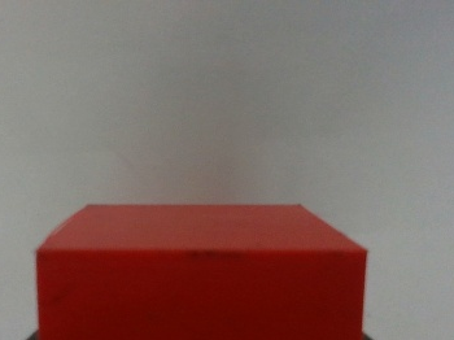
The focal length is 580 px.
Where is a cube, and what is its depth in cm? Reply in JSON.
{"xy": [199, 339], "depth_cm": 9.1}
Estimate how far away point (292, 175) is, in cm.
16.7
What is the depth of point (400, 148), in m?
0.17
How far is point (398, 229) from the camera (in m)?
0.17
